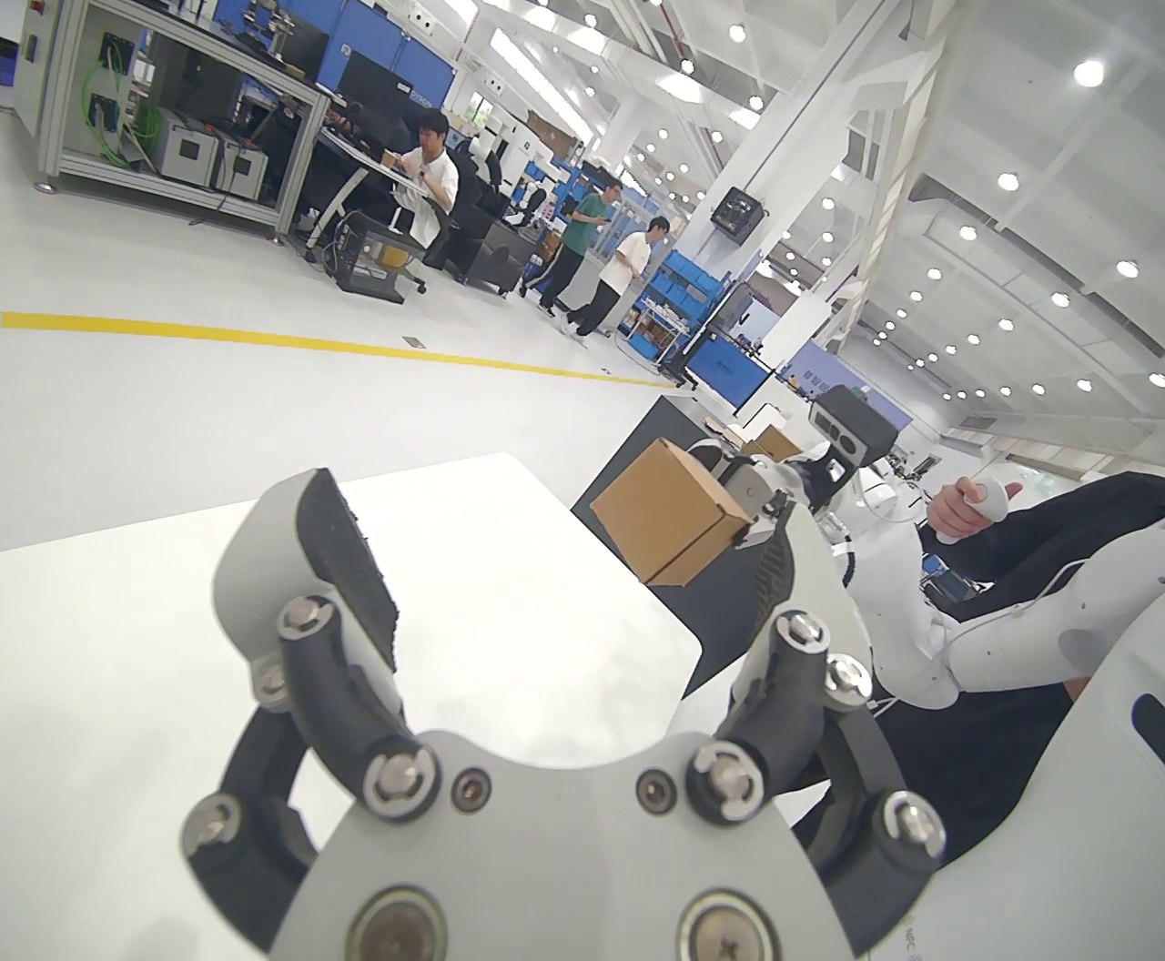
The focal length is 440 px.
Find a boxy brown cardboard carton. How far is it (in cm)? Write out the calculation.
Position in the image: (665, 511)
Edges: (624, 470), (708, 563)
Apparent span = √((708 - 624)² + (563 - 470)²) = 125 px
True span ≈ 9.8 cm
Depth = focal length · true span / apparent span = 440 · 9.8 / 125 = 34.5 cm
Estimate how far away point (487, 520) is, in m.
0.78
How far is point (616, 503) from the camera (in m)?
0.35
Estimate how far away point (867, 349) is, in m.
6.31
